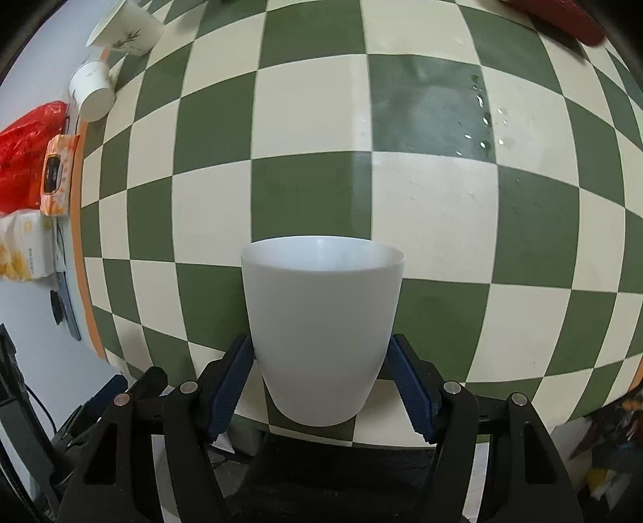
Of point <164, 257> and point <310, 316>, the one nearer the lens is point <310, 316>.
Measured from the camera, point <123, 259> is 21.7 cm away.
The range from the camera to point <327, 228> is 15.5 cm.
